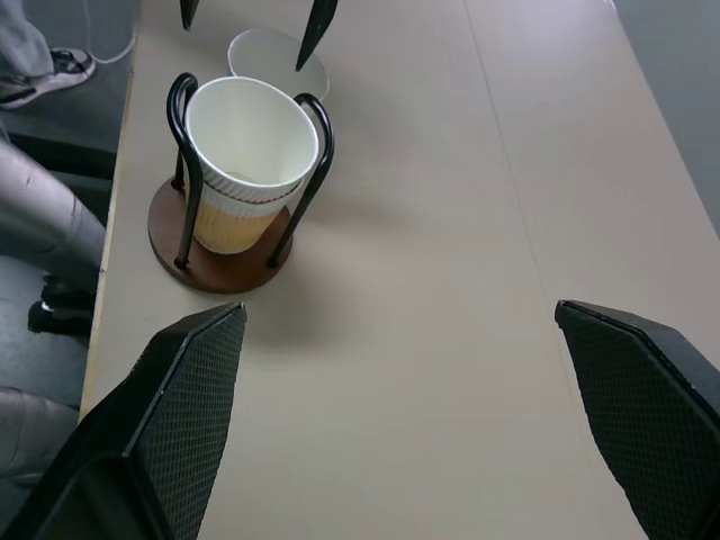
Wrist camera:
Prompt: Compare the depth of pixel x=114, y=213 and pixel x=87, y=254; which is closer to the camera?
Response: pixel x=114, y=213

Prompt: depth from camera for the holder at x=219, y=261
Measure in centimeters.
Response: 32.1

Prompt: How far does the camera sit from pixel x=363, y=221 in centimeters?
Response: 39.7

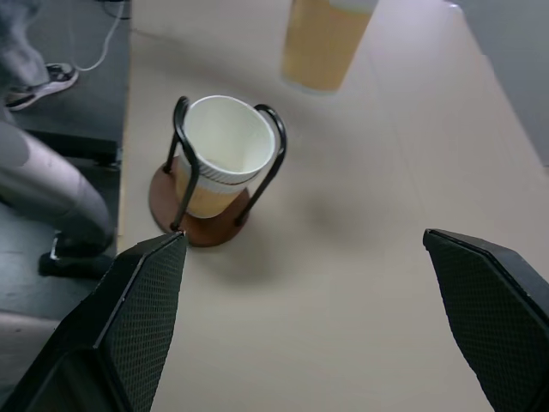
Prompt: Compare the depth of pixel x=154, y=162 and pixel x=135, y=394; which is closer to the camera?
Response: pixel x=135, y=394

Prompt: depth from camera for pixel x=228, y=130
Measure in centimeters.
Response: 29.1

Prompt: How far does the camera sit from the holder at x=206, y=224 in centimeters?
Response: 34.0

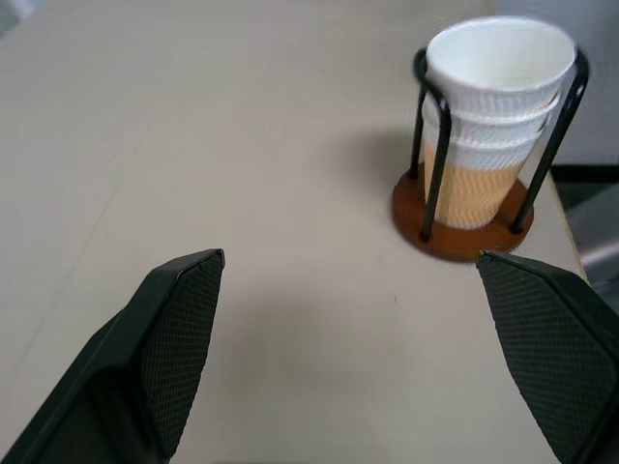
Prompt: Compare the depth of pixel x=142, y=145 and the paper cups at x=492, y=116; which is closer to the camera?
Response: paper cups at x=492, y=116

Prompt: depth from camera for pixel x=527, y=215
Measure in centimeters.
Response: 25.8

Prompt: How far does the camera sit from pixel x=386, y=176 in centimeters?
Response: 32.2

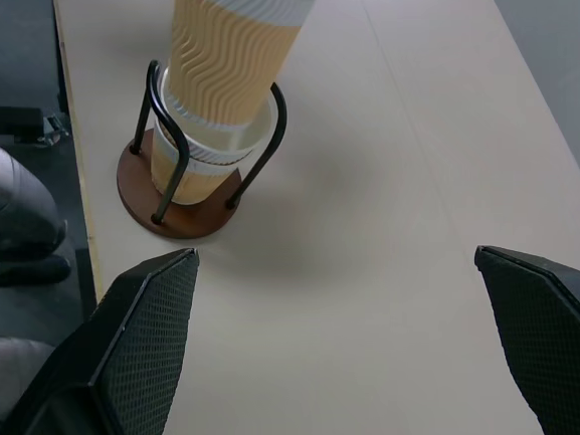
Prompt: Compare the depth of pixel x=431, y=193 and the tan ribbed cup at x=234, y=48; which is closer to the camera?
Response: tan ribbed cup at x=234, y=48

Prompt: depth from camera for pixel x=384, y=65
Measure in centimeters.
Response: 54.1

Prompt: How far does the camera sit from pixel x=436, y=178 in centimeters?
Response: 51.0

